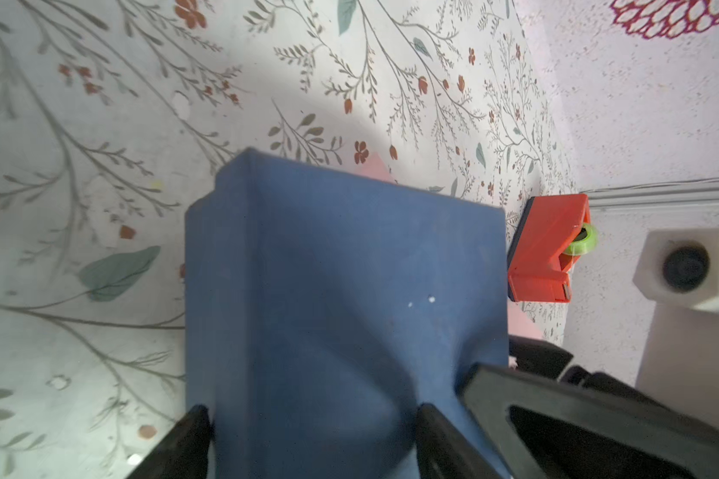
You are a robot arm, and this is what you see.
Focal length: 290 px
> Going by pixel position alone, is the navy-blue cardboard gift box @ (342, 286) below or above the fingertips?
above
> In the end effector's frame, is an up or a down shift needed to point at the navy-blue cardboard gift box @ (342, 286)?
up
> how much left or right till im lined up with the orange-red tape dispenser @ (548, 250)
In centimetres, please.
right by 30.8
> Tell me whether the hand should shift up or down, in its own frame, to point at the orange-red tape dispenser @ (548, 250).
down
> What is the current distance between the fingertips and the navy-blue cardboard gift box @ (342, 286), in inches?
1.8
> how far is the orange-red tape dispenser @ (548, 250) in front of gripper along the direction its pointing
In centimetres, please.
28.6
